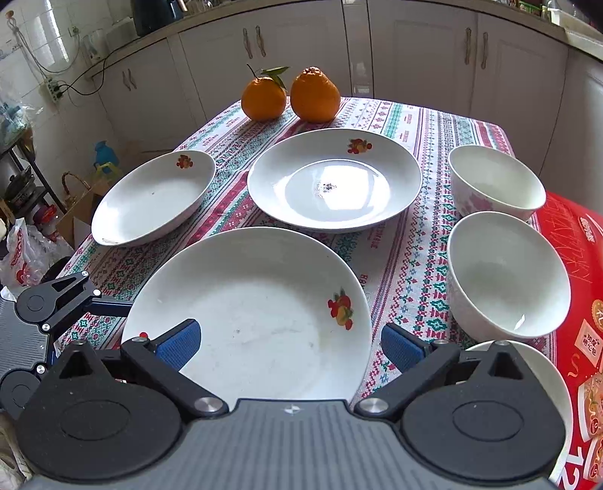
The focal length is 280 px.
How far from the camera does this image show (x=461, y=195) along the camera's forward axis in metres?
0.223

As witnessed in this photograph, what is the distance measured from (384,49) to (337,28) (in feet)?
0.605

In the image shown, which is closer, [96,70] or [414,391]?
[414,391]

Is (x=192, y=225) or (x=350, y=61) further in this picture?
(x=350, y=61)

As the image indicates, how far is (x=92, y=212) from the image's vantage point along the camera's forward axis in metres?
0.942

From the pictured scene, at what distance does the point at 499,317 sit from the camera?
178 millimetres

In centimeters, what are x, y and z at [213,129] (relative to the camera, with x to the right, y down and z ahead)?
(-14.6, -24.0, 46.9)

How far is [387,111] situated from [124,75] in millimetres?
1577

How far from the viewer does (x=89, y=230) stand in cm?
78.1

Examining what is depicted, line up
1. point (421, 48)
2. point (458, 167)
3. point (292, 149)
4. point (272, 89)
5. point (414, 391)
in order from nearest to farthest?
point (414, 391), point (458, 167), point (292, 149), point (272, 89), point (421, 48)

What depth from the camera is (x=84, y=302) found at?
0.193m

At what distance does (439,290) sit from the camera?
0.209m

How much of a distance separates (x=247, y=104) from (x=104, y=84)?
5.326 ft

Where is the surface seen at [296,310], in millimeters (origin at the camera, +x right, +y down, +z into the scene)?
(3, 40, 213)

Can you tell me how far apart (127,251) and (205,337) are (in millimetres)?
171

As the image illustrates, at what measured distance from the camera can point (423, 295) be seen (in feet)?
0.684

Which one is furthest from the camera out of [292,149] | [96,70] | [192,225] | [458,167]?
[96,70]

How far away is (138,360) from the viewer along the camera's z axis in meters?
0.074

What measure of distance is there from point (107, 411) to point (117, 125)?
210.9 cm

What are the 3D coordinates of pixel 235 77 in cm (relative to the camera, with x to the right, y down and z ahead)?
(-25.0, -80.8, 104.3)

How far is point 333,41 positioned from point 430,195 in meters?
0.890

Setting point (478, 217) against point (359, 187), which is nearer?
point (478, 217)

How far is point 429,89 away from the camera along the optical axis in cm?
80.2
